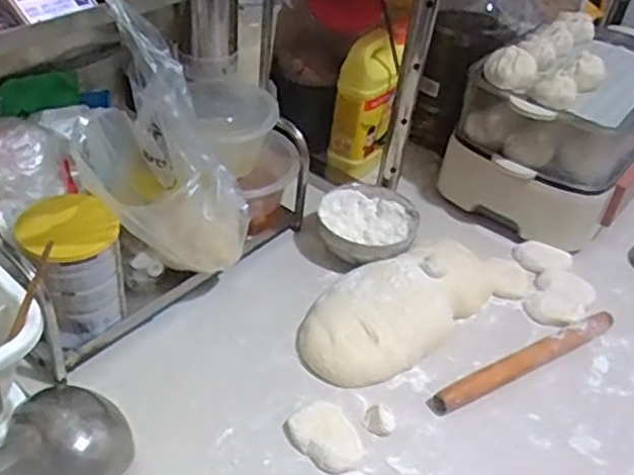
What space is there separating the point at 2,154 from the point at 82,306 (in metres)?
0.19

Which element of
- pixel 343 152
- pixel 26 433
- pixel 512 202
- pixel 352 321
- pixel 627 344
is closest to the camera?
pixel 26 433

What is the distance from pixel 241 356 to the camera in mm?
803

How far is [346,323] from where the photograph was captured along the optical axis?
0.78m

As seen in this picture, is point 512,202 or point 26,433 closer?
point 26,433

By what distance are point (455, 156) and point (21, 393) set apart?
2.273ft

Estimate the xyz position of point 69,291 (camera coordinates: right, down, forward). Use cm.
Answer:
(-25.7, 5.6, 68.5)

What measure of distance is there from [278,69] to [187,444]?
0.67 m

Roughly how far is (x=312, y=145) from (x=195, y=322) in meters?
0.41

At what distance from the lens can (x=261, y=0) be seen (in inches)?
34.09

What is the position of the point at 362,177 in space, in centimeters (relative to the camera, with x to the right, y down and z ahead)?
(7.5, -9.9, 110.7)

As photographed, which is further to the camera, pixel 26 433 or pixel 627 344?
pixel 627 344

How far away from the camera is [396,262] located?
2.902ft

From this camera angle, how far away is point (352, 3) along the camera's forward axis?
39.54 inches

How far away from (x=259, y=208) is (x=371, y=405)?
319 mm

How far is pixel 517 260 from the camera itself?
3.196 ft

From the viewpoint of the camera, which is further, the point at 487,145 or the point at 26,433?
the point at 487,145

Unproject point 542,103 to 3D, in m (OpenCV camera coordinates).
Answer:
(0.305, -0.182, 0.923)

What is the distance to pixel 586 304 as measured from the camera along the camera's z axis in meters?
0.91

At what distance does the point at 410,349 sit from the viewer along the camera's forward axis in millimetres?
800

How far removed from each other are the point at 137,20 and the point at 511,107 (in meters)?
0.54

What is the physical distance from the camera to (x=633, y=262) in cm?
99.6

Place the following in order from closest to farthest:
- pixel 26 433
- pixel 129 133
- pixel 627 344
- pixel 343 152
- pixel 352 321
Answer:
pixel 26 433 < pixel 129 133 < pixel 352 321 < pixel 627 344 < pixel 343 152
